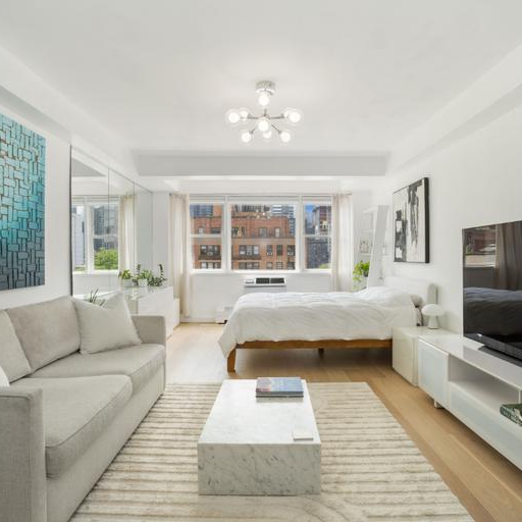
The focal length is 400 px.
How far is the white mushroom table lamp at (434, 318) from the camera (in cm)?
378.5
